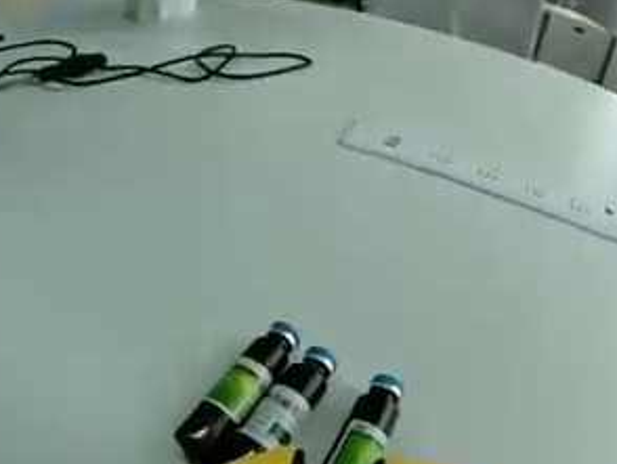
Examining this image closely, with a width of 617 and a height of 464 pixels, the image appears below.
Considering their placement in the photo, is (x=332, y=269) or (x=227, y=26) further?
(x=227, y=26)

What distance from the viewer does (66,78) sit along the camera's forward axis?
437 millimetres

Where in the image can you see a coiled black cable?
(108, 72)

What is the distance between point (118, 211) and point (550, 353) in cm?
26.9

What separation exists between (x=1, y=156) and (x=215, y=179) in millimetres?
206

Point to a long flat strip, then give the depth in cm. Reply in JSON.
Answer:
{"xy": [504, 187], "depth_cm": 33.0}

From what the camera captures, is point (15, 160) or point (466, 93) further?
point (466, 93)

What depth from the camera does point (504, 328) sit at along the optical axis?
0.214 metres

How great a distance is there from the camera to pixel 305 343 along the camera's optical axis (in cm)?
20.1

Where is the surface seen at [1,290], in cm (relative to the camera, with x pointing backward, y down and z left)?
(-20.3, 3.2, 17.4)

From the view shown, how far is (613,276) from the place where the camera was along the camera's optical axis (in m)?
0.254

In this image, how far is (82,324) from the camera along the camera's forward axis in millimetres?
195

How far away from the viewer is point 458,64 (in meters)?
0.625

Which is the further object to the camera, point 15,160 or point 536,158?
point 536,158

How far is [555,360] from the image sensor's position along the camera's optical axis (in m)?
0.197

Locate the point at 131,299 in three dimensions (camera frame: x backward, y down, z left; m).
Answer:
(-0.211, 0.034, 0.091)

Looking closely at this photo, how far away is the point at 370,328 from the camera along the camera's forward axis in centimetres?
21.0

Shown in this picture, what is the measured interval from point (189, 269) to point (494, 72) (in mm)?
589
